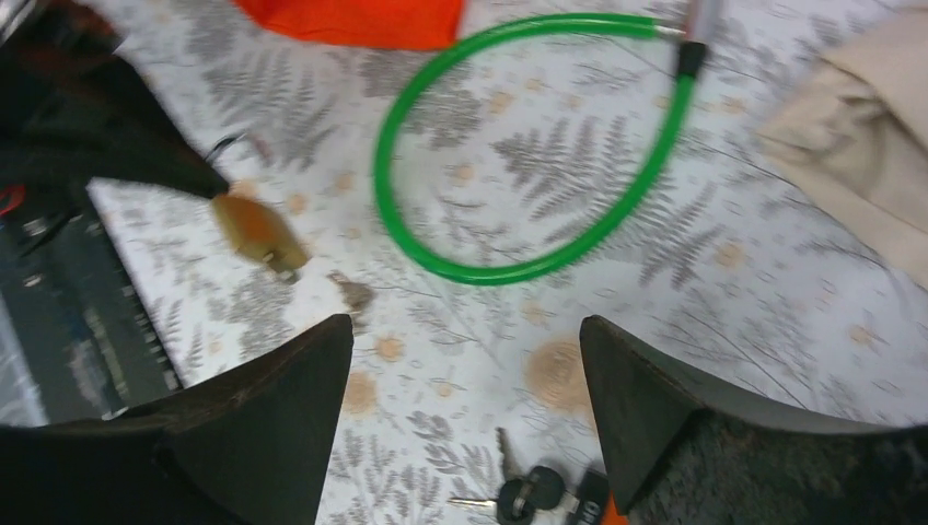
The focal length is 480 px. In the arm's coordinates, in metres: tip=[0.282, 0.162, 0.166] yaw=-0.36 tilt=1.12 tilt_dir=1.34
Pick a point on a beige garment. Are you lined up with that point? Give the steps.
Beige garment: pixel (845, 136)
Spot straight below the gripper: (536, 352)
Offset right in the image ~ 0.175 m
Offset up in the image ~ 0.109 m
Image right, in the arm's axes = (cos(yaw), sin(yaw)) = (cos(-0.36), sin(-0.36)) = (0.936, -0.352)
Image up, in the arm's axes = (-sin(yaw), cos(yaw)) = (0.352, 0.936)
Move = offset right * image right + offset up * image up = 0.175 * (0.936, -0.352) + 0.109 * (0.352, 0.936) = (0.202, 0.040) m
Goal = tip + move = (0.282, 0.162) + (0.202, 0.040) = (0.484, 0.202) m
Length of the move = sqrt(0.202**2 + 0.040**2) = 0.206 m
Lined up (within 0.02 m)? 0.206 >= 0.02, so no
